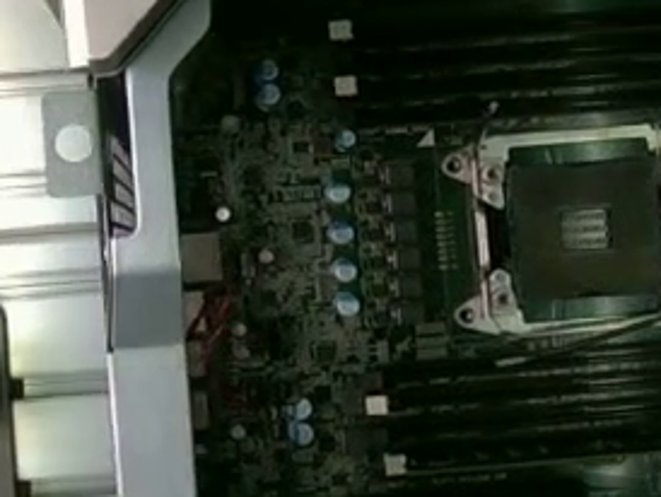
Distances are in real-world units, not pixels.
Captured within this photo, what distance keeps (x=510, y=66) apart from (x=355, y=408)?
0.459 feet

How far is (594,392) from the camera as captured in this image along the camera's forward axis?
14.53 inches

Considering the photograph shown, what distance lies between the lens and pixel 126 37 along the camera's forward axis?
20.5cm

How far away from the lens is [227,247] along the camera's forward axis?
351mm

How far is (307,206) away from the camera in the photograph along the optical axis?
357 millimetres

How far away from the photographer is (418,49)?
36.0 cm

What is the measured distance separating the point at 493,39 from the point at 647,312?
11.7 cm

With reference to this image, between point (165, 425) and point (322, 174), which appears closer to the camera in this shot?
point (165, 425)

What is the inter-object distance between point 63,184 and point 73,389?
0.554 feet

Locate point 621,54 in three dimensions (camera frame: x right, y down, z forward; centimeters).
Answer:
(10.8, -7.3, 37.2)

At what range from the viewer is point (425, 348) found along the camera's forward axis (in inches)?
14.26

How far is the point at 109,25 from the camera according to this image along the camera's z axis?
0.204m

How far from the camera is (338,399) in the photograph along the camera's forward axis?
35.7 cm

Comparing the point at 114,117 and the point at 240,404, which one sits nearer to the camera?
the point at 114,117

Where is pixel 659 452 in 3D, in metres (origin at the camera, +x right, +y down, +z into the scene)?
(0.122, 0.076, 0.374)

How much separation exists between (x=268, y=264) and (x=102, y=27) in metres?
0.161

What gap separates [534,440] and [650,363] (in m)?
0.052

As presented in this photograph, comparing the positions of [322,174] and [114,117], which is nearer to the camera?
[114,117]

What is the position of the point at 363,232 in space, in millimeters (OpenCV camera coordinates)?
(11, -6, 359)

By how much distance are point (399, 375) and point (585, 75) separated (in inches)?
5.19

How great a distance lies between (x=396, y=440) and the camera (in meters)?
0.354
